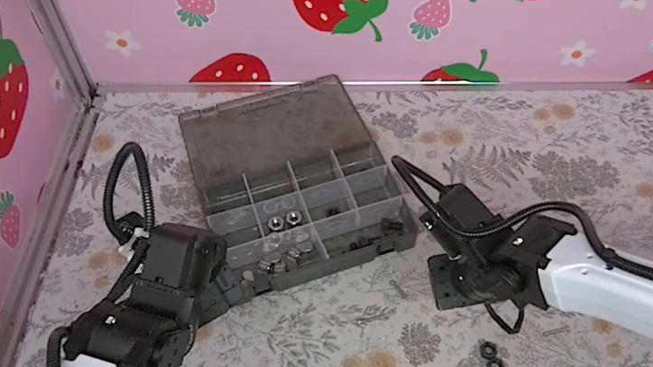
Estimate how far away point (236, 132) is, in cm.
117.7
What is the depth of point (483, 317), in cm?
95.0
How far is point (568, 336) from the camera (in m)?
0.930
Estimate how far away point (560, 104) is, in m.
1.216
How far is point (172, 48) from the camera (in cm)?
119.6
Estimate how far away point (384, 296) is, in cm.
96.8
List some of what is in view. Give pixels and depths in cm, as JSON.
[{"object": "silver wing nut", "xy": [273, 266], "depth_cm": 98.2}, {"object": "clear plastic organizer box", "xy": [299, 186], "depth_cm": 102.2}]
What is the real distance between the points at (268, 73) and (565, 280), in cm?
80.0
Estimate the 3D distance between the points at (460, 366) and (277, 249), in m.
0.316
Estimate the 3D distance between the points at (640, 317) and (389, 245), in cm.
48.1
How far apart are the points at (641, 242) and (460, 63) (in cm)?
44.6
